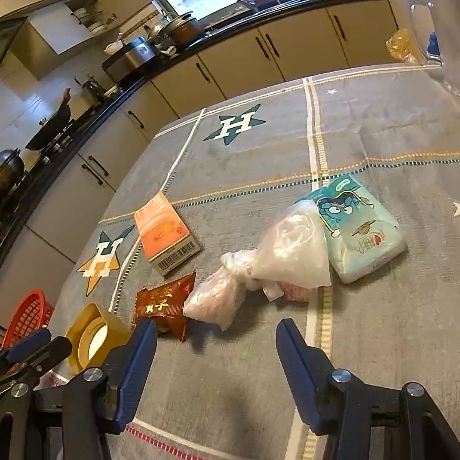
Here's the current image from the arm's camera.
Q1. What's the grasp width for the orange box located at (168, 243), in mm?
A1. 46 mm

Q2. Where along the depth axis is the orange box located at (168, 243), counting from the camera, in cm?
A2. 23.7 cm

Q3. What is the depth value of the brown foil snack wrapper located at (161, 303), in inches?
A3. 7.4 in

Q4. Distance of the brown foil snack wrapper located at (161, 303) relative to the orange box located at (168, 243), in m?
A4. 0.067 m

